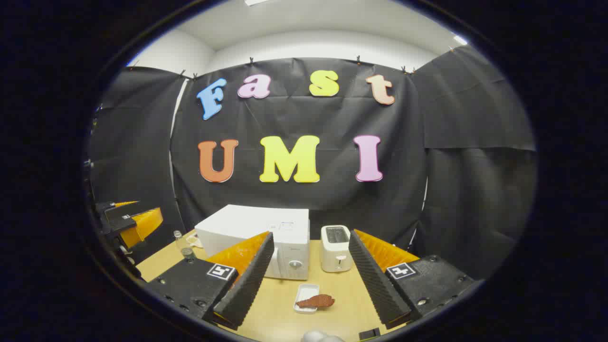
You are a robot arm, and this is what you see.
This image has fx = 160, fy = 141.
Q: Find how much deeper the surface at (x=339, y=204) is than the small white tray near (x=306, y=289) in this image.
(A) 490mm
(B) 951mm
A: A
Q: Give me the range from the camera to the surface at (x=234, y=189).
(A) 1915mm
(B) 2820mm
(C) 1301mm
(D) 884mm
A: D
Q: Which has more distance from the camera: the surface at (x=292, y=212) or the surface at (x=304, y=253)?
(A) the surface at (x=304, y=253)
(B) the surface at (x=292, y=212)
A: B
Q: Say the depth of the surface at (x=419, y=214).
(A) 1281mm
(B) 824mm
A: B
